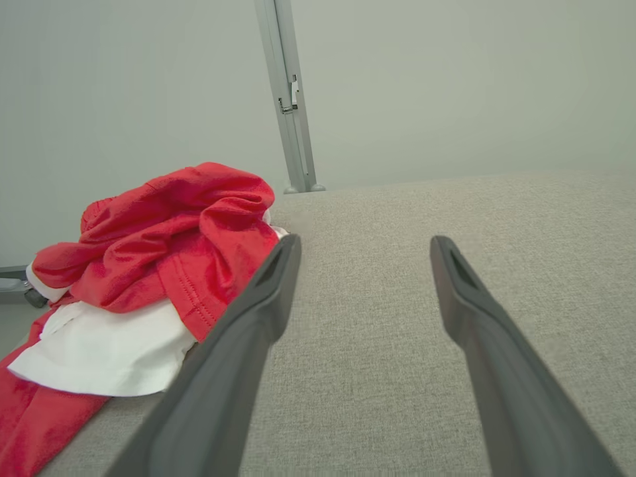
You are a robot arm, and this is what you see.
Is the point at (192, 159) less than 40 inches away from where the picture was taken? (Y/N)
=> Y
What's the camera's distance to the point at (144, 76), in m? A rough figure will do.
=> 0.66 metres
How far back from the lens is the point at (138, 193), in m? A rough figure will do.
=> 0.25 metres
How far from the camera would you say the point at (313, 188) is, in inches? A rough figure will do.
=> 31 inches
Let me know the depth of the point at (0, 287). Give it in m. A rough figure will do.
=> 0.90 metres
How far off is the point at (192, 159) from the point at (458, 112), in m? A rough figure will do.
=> 0.60 metres
